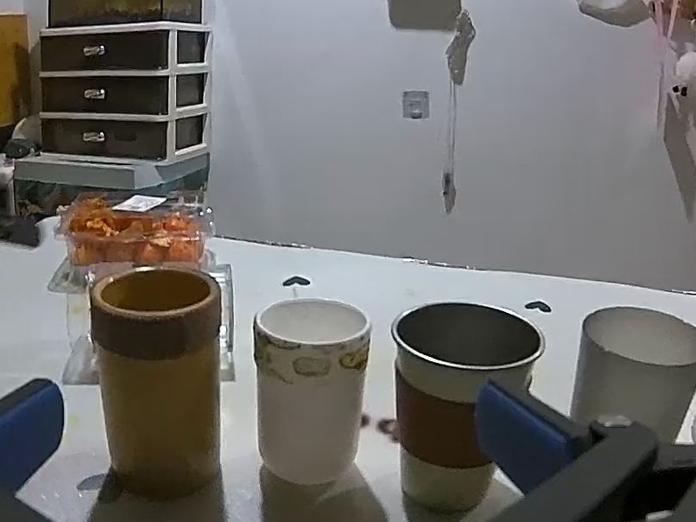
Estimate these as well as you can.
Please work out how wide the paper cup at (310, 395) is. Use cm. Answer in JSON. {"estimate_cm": 6.0}
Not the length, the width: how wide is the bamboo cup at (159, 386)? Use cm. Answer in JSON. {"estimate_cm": 6.7}
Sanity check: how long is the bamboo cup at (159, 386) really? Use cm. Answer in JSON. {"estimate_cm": 13.8}
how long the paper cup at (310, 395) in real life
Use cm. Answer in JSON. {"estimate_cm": 11.4}
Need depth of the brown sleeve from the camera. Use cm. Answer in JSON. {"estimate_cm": 31.7}
